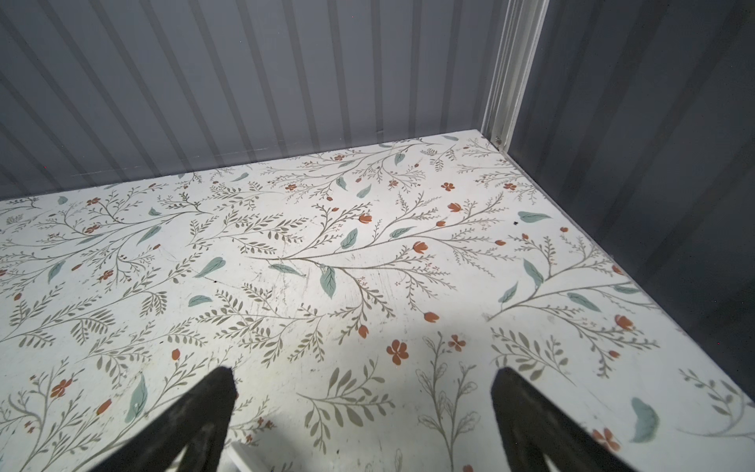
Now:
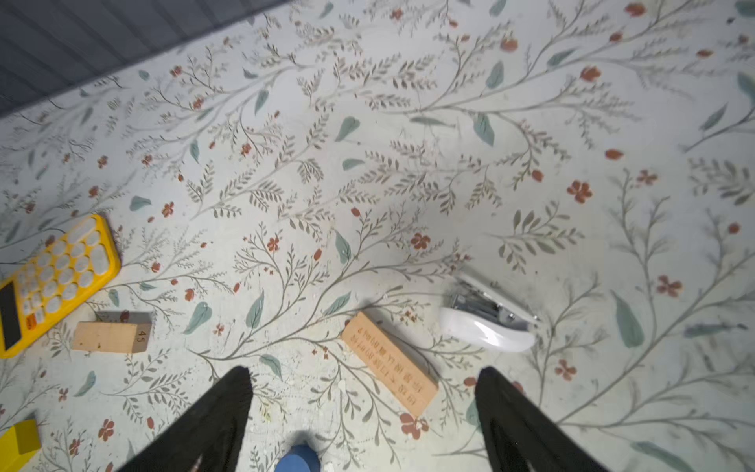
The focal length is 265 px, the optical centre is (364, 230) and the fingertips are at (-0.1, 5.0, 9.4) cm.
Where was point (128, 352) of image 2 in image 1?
out of view
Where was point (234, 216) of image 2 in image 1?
[42, 346]
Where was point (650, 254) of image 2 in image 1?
[456, 434]
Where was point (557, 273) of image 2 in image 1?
[360, 455]
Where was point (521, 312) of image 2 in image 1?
out of view
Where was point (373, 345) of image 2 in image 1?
out of view
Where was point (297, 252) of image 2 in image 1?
[81, 402]
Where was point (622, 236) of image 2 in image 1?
[431, 408]
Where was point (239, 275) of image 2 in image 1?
out of view
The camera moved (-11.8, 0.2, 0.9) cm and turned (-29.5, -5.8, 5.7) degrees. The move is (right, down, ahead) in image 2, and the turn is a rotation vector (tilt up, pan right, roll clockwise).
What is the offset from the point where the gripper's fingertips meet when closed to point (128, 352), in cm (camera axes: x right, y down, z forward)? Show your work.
Match in image 1: out of view, so can't triangulate
Depth ≈ 24.2 cm
Right of the camera ≈ -21.6 cm
Down from the camera ≈ 10.5 cm
From the fingertips = (right, down, depth) - fingertips = (-21.6, 10.5, 24.2) - (-0.1, 5.0, 9.4) = (-21.5, 5.5, 14.8) cm
Between the fingers? no
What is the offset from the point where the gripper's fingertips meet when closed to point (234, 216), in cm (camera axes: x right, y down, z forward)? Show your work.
Match in image 1: (42, 346)
Lens distortion: small
With the camera's turn undone = (42, 346) rotated by (29.5, 5.8, -5.7) degrees = (131, 223)
Disparity in x = 131 - 234 = -103 px
Pixels from centre = 131 - 364 = -233 px
Depth = (focal length · move right - pixels from centre · move ahead) / disparity = (265 · (-11.8) - (-233) · 0.9) / (-103) = (-3127 - (-209.7)) / (-103) = -2917.3 / (-103) = 28.3 cm
Right of the camera = (x - centre x) · depth / focal length = (234 - 364) · 28.3 / 265 = -13.9 cm
Down from the camera = (y - centre y) · depth / focal length = (216 - 230) · 28.3 / 265 = -1.5 cm
From the fingertips = (right, down, depth) - fingertips = (-13.9, -1.5, 28.3) - (-0.1, 5.0, 9.4) = (-13.8, -6.5, 18.9) cm
Between the fingers? no
